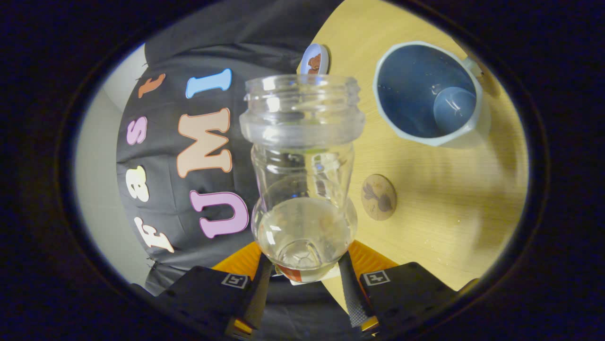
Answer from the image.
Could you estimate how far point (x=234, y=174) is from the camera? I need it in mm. 687 millimeters.
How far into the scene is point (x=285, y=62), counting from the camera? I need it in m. 0.658 meters.
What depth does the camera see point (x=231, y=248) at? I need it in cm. 70.2 centimeters.
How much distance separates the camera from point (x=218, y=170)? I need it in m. 0.663 meters.
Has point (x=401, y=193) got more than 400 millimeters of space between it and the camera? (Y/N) N.
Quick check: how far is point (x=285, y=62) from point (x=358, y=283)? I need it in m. 1.031 meters.
